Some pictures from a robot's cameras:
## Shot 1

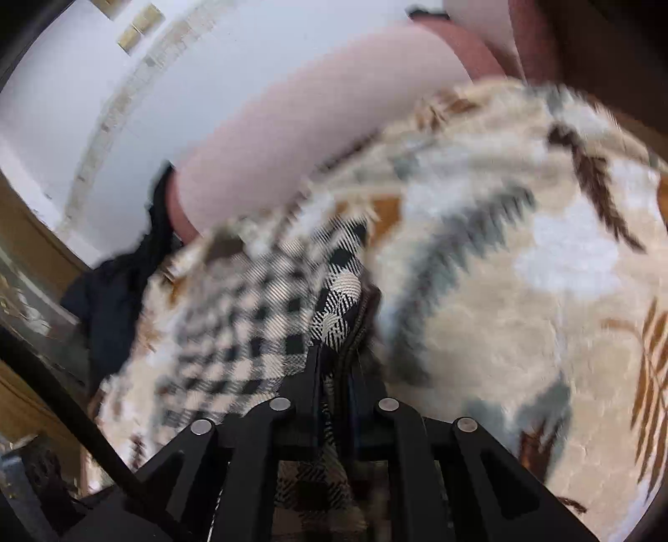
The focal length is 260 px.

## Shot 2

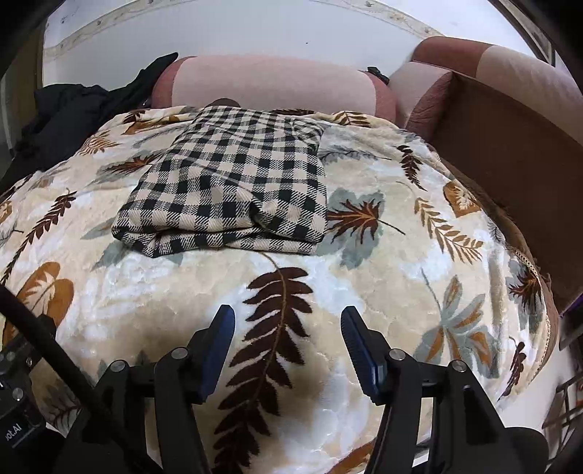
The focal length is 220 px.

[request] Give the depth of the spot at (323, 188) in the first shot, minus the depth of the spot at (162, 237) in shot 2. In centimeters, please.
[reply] 18.4 centimeters
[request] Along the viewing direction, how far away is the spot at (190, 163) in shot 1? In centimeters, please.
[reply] 46.9 centimeters
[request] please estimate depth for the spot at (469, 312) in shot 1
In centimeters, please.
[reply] 15.8 centimeters
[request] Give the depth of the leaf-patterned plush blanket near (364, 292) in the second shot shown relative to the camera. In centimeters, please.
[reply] 19.6 centimeters
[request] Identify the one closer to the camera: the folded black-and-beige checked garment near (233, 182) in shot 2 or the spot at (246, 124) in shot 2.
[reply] the folded black-and-beige checked garment near (233, 182) in shot 2
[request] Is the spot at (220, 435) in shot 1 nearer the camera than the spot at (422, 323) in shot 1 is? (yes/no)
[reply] yes
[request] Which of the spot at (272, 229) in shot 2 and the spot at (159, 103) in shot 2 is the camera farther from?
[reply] the spot at (159, 103) in shot 2
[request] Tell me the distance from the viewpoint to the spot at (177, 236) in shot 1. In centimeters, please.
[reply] 57.8 centimeters
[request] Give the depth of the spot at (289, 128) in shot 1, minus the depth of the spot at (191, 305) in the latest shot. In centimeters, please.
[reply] 22.3 centimeters
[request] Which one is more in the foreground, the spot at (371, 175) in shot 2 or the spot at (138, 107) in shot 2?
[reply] the spot at (371, 175) in shot 2
